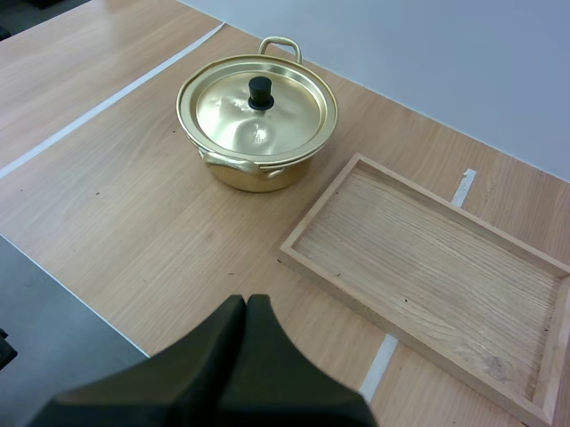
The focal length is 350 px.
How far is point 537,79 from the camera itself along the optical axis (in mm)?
383

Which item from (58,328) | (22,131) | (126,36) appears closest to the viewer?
(22,131)

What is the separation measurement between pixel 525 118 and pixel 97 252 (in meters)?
0.512

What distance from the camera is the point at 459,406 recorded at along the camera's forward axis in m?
0.293

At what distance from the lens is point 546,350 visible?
31.1 centimetres

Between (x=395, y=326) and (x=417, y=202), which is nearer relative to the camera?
(x=395, y=326)

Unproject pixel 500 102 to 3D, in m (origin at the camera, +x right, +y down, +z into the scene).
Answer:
(0.264, -0.141, 0.422)

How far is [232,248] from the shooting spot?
35.8cm

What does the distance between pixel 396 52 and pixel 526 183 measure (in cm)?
23.8

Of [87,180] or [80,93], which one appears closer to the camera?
[87,180]

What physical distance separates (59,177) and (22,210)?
0.167 ft

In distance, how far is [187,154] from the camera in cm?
42.1

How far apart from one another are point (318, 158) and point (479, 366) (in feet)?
0.909

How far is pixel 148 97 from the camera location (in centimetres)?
47.0

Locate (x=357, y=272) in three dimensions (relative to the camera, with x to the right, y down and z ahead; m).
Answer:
(0.070, 0.056, 0.344)

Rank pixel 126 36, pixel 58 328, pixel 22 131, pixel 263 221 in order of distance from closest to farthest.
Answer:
pixel 263 221
pixel 22 131
pixel 126 36
pixel 58 328

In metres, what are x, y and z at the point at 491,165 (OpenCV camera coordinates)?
(0.267, -0.067, 0.448)

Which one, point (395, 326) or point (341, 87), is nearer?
point (395, 326)

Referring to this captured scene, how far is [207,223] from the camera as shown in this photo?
37.1cm

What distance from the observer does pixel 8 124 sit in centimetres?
42.5

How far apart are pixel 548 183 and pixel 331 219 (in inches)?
11.69

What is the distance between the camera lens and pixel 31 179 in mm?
385

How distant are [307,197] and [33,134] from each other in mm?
345
